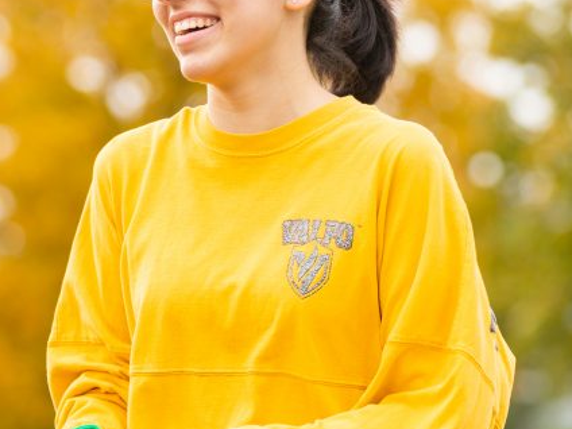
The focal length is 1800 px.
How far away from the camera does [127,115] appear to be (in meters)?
17.6

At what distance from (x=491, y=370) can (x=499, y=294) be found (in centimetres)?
2232

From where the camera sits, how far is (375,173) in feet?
8.28

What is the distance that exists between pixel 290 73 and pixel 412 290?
44 cm

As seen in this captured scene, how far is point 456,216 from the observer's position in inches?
97.9

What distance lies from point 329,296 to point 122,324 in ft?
1.41

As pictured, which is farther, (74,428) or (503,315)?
(503,315)

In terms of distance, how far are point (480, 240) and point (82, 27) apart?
720 centimetres

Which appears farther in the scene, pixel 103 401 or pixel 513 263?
pixel 513 263

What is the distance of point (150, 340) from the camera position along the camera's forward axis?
2590 millimetres

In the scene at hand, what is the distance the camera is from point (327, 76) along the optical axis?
286 cm

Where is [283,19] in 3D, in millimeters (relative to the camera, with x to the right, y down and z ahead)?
(-3, -291, 2675)

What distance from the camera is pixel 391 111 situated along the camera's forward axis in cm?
1713

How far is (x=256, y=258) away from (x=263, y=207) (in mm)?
88

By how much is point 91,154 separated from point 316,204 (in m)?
14.5

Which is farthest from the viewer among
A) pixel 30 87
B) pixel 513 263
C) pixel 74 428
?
pixel 513 263

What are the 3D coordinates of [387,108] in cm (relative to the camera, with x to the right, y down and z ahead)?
(98, -102, 1726)

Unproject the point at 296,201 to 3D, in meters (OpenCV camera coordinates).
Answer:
(0.01, -0.02, 2.55)

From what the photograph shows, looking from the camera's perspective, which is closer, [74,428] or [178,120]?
[74,428]

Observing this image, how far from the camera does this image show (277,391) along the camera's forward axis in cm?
250

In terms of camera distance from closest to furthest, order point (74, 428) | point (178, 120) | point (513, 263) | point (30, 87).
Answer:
point (74, 428), point (178, 120), point (30, 87), point (513, 263)

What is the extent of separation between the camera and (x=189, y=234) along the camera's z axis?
8.55ft

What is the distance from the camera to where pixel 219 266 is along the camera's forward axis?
2.55 meters
